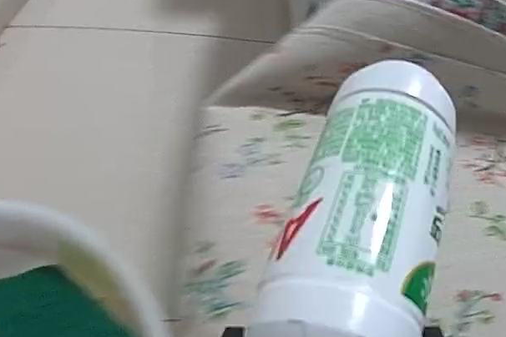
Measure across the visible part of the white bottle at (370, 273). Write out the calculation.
Actual size ~ 3.6 cm
Edges: (277, 242), (429, 294)
Apparent size = sqrt((429 - 277)**2 + (294 - 242)**2) = 161 px
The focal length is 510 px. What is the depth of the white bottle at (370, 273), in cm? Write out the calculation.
Distance from the camera = focal length * actual size / apparent size = 510 * 3.6 / 161 = 11.4 cm
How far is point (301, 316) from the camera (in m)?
0.098
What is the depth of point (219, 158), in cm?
26.3
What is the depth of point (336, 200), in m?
0.116
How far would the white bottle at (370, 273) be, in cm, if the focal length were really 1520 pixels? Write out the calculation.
Distance from the camera = focal length * actual size / apparent size = 1520 * 3.6 / 161 = 34.0 cm
